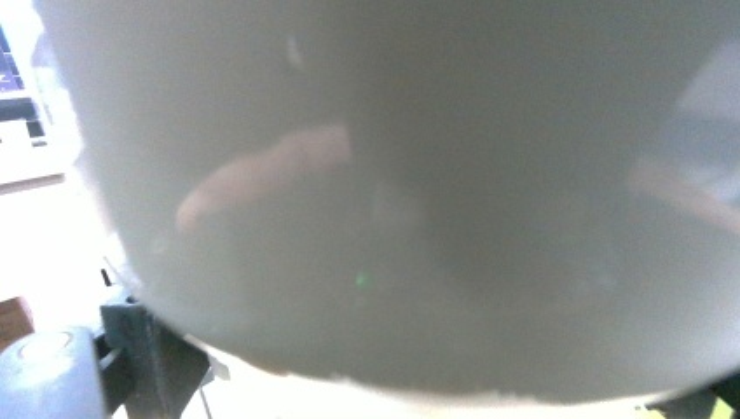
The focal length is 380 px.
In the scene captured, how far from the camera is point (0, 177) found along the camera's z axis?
41.11 inches

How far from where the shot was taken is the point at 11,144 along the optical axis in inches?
43.69

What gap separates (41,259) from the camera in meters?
1.17

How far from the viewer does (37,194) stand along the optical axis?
1.12 m

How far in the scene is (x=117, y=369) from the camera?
7.2 cm

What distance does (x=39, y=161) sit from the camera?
110.2 centimetres

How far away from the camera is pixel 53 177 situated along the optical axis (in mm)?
1134
